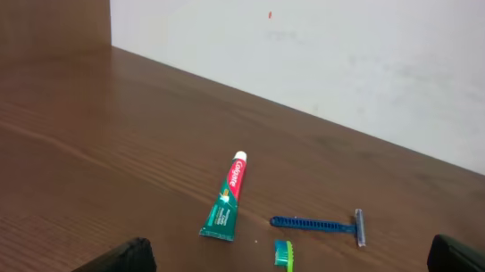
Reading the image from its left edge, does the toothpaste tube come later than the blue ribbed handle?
No.
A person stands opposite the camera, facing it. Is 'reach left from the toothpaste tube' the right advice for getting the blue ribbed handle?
Yes.
